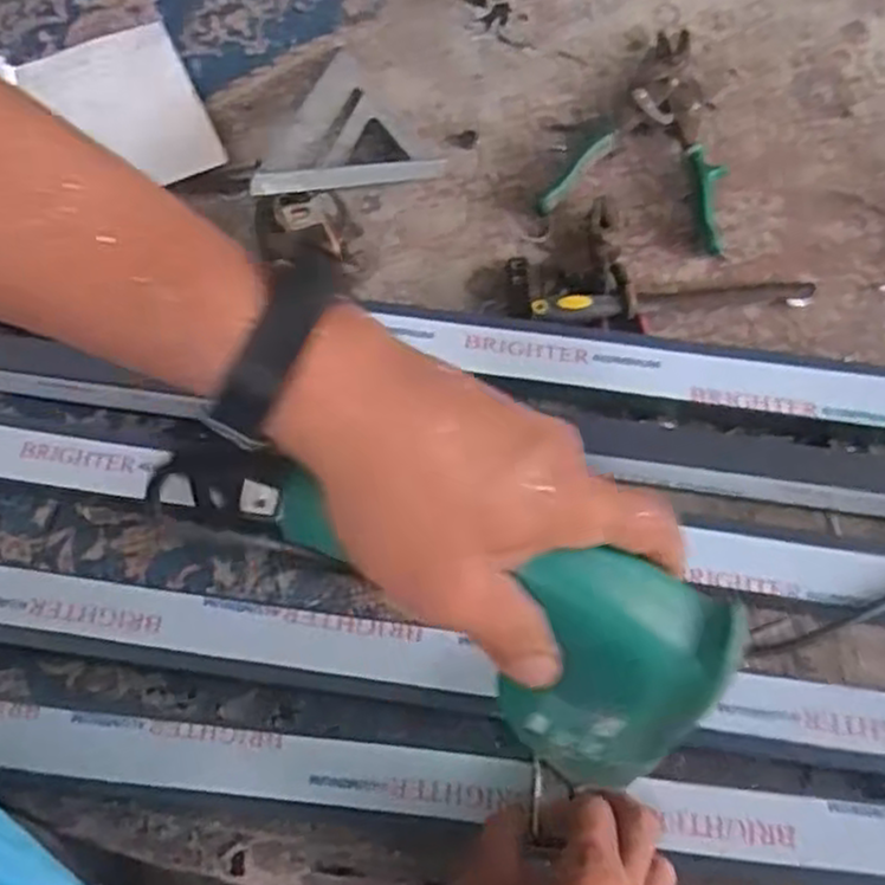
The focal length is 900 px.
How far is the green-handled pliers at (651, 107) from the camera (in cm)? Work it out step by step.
Opposite edges: (686, 30), (542, 214)
Actual size across the view ≈ 19.9 cm
Size in pixels = √((686 − 542)² + (214 − 30)²) = 234 px
Distance = focal length × actual size ÷ size in pixels = 900 × 19.9 ÷ 234 = 76.5 cm
